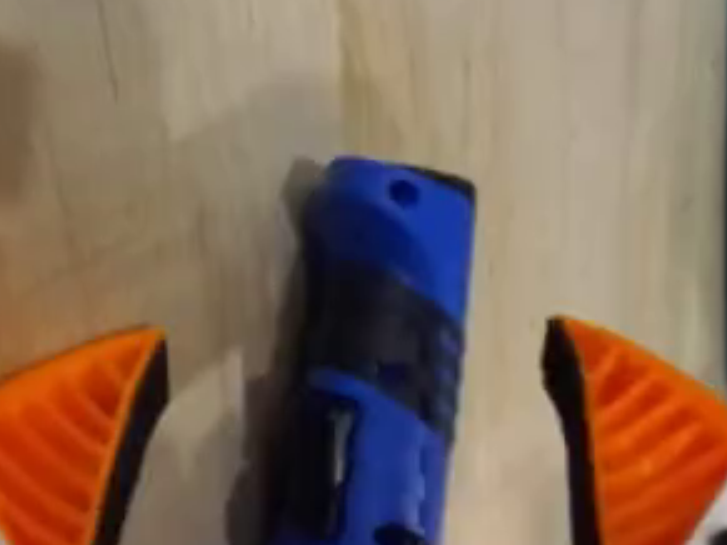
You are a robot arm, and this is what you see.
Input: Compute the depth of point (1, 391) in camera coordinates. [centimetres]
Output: 18.0
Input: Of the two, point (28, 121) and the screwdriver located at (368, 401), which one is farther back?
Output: screwdriver located at (368, 401)
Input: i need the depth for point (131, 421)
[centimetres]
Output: 18.0
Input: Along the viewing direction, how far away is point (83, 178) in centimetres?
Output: 18.1
